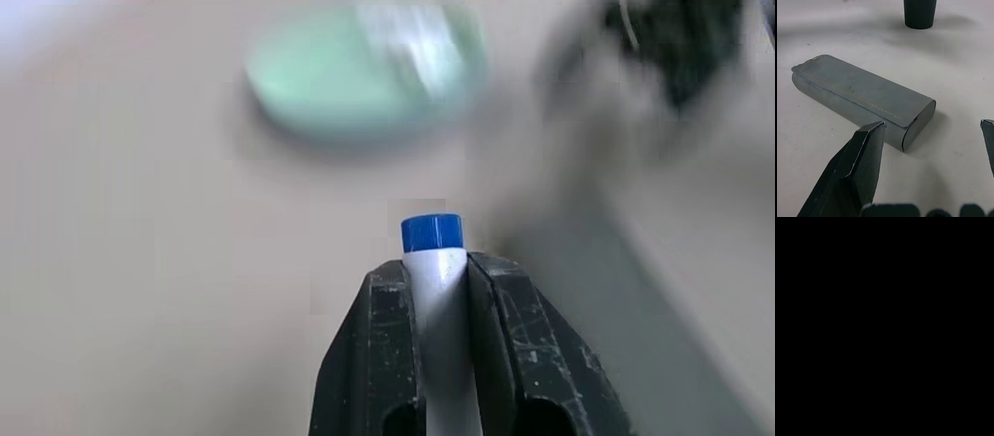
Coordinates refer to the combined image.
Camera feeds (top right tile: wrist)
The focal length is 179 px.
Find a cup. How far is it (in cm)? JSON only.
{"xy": [920, 13], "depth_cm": 30.0}
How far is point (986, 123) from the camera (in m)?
0.095
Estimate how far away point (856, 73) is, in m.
0.183
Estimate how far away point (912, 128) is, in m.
0.139
